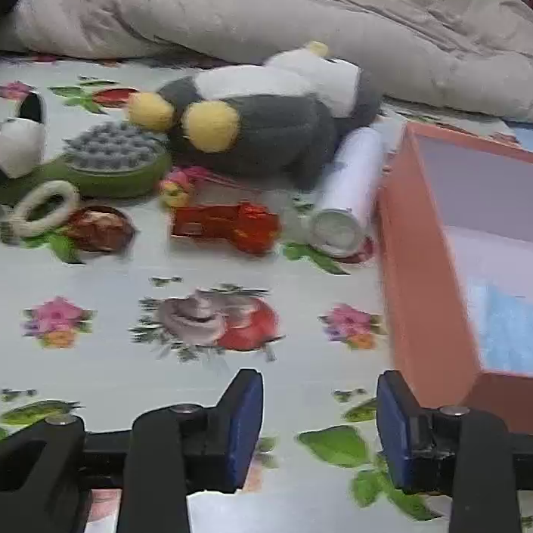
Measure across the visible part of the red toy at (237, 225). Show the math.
Actual span ~ 10.0 cm
Endpoints: (175, 210), (278, 235)
Span in the image = sqrt((278 - 175)**2 + (235 - 210)**2) = 106 px
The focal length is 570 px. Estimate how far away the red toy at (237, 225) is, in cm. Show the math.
Distance = focal length * actual span / span in the image = 570 * 10.0 / 106 = 53.8 cm
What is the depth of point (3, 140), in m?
0.459
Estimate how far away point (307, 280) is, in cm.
53.7
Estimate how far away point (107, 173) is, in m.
0.528
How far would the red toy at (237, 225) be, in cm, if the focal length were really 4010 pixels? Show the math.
Distance = focal length * actual span / span in the image = 4010 * 10.0 / 106 = 378.3 cm
